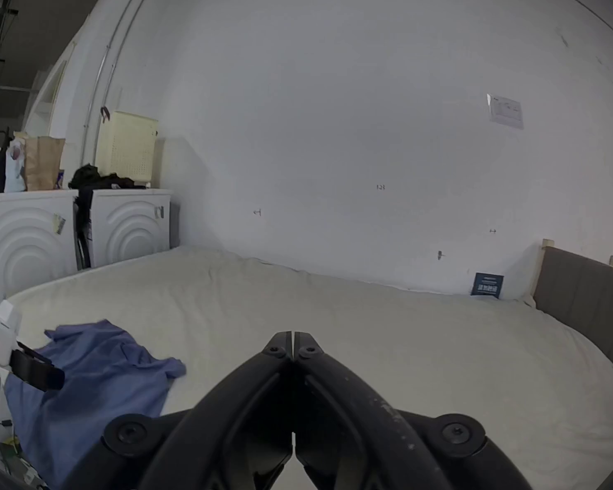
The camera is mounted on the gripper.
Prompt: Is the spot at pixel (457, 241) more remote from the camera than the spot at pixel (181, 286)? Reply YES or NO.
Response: YES

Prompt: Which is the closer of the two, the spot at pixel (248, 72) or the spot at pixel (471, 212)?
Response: spot at pixel (471, 212)

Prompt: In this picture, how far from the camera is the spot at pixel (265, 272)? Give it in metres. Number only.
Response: 1.047

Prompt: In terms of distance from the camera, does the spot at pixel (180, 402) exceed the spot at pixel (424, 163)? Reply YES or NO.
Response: NO

